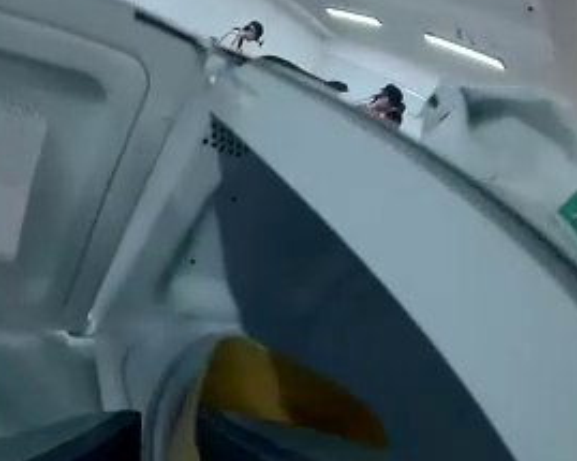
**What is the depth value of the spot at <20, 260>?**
159 mm.

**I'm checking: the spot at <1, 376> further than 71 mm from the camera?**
Yep.

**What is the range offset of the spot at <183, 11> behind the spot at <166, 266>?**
4492 mm.

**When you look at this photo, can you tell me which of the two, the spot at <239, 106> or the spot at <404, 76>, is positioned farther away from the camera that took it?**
The spot at <404, 76>.

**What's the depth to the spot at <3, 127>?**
115 mm.

